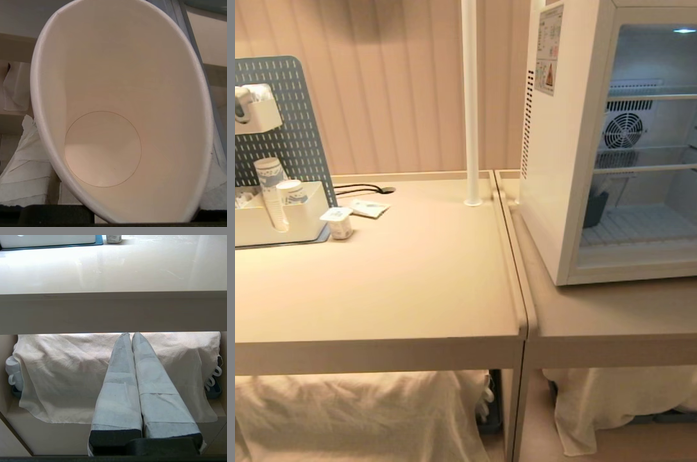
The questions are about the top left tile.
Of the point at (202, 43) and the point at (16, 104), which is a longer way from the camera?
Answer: The point at (16, 104) is more distant.
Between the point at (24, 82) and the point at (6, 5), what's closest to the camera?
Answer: The point at (6, 5) sits closer.
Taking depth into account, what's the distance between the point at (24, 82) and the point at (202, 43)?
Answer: They're about 0.526 m apart.
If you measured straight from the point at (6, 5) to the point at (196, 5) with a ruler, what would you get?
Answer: 0.377 m
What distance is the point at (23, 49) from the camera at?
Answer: Roughly 0.359 m.
